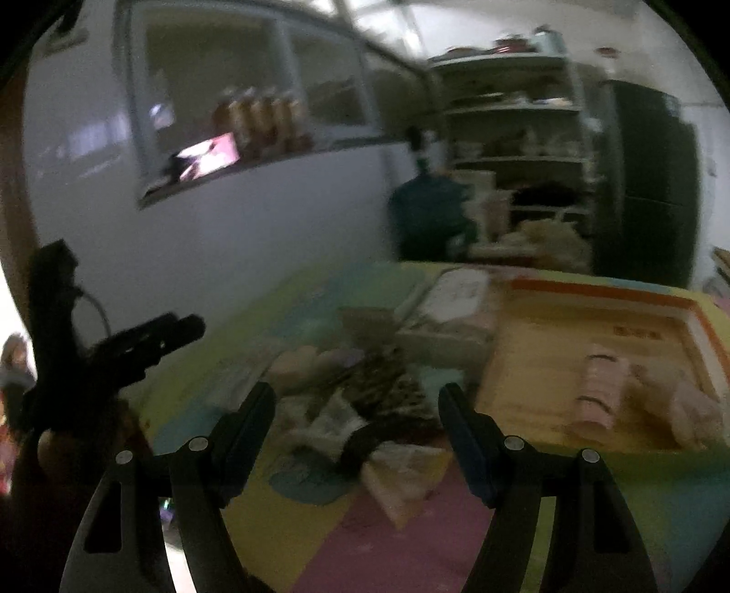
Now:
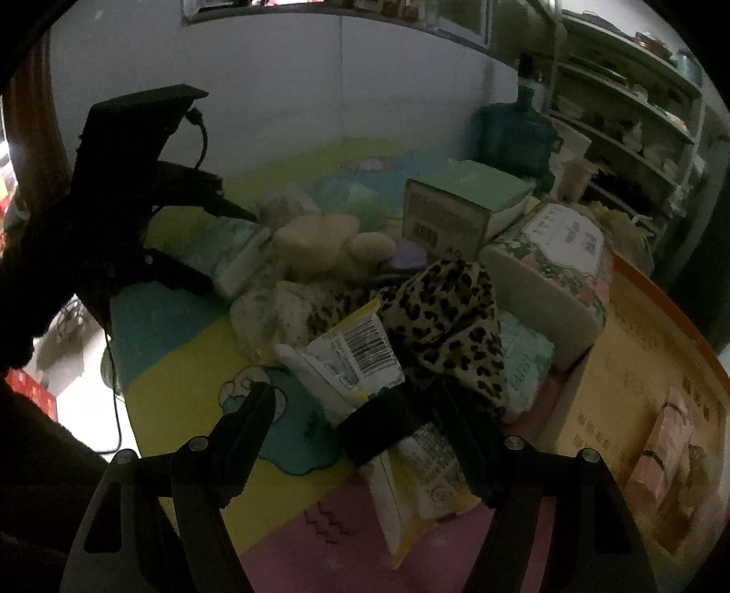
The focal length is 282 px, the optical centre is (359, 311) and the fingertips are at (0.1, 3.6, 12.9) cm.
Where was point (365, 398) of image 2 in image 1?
[346, 439]
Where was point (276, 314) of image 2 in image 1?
[287, 416]
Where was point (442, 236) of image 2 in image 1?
[372, 335]
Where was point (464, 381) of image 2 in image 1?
[401, 413]
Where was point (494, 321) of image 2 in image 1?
[410, 373]
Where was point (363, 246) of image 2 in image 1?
[323, 362]
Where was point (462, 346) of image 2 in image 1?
[395, 394]
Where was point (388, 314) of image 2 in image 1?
[348, 393]
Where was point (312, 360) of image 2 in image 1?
[312, 431]
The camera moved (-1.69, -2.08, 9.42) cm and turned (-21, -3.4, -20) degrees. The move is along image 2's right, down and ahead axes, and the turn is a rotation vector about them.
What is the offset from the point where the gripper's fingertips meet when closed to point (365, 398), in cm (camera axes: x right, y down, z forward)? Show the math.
Match in image 1: (346, 439)
Lens distortion: too large to triangulate
Depth by eye: about 10.4 cm
Right of the camera = (x - centre x) * depth / focal length = (365 - 359) * 10.4 / 282 = 0.2 cm
Down from the camera = (y - centre y) * depth / focal length = (398 - 311) * 10.4 / 282 = 3.2 cm
From the fingertips = (right, down, depth) - fingertips = (0.2, 3.2, 10.4) - (0.1, 3.6, 12.9) = (0.1, -0.4, -2.5) cm
Would the fingertips close on that exact spot? yes
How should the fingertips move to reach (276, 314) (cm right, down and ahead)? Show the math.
Match in image 1: (287, 416)
Lens distortion: too large to triangulate
Depth by eye: about 15.0 cm
Right of the camera = (x - centre x) * depth / focal length = (276 - 359) * 15.0 / 282 = -4.4 cm
Down from the camera = (y - centre y) * depth / focal length = (314 - 311) * 15.0 / 282 = 0.2 cm
From the fingertips = (right, down, depth) - fingertips = (-4.4, 0.2, 15.0) - (0.1, 3.6, 12.9) = (-4.5, -3.4, 2.1) cm
Would the fingertips close on that exact spot? no
